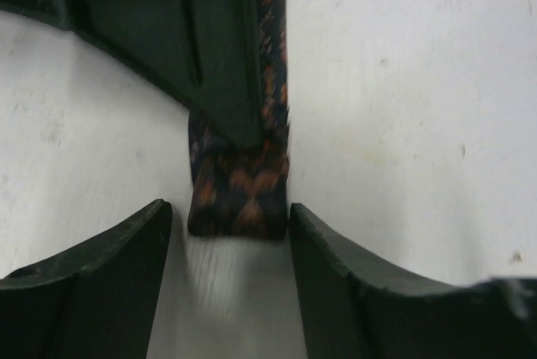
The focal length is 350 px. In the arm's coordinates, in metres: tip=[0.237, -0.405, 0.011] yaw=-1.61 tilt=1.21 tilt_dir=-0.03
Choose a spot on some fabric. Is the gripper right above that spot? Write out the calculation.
Fabric: pixel (238, 206)
Going straight down, the gripper lands at: (228, 210)
Gap right in the image ≈ 0.005 m
Gap up in the image ≈ -0.001 m
Image right, in the arm's axes = (cos(yaw), sin(yaw)) = (cos(-1.61), sin(-1.61)) = (-0.039, -0.999)
Image up, in the arm's axes = (-sin(yaw), cos(yaw)) = (0.999, -0.039)
Move = gap right * image right + gap up * image up = 0.005 * (-0.039, -0.999) + (-0.001) * (0.999, -0.039) = (-0.001, -0.005) m
Goal = tip + move = (0.237, -0.405) + (-0.001, -0.005) = (0.236, -0.410) m
Length of the move = sqrt((-0.001)^2 + (-0.005)^2) = 0.005 m
Lined up (within 0.02 m)? 0.005 < 0.02, so yes
